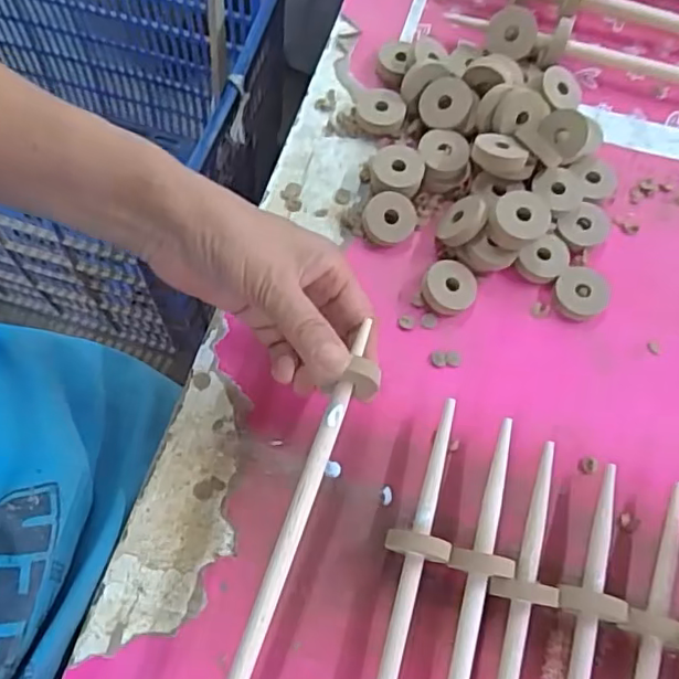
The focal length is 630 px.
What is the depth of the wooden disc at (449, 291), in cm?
41.6
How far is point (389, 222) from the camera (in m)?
0.427
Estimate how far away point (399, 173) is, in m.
0.432
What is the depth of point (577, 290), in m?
0.414
